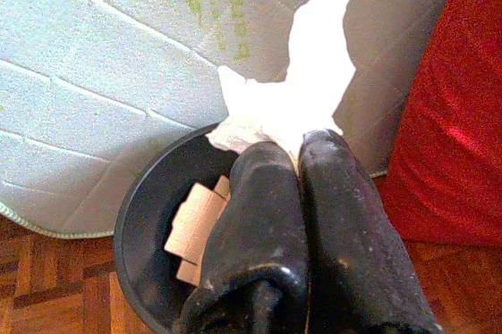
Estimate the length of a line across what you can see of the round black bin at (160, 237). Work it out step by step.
Actual span: about 21.1 cm
Opposite edges: (137, 313), (193, 132)
Span in pixels = sqrt((193 - 137)^2 + (313 - 132)^2) = 189 px
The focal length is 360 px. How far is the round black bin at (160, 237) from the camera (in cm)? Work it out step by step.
Depth = focal length * actual span / span in pixels = 360 * 21.1 / 189 = 40.2 cm
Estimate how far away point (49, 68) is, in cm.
37.8
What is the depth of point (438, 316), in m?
0.611
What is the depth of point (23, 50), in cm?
35.6
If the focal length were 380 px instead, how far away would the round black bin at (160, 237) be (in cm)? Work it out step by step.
Depth = focal length * actual span / span in pixels = 380 * 21.1 / 189 = 42.4 cm
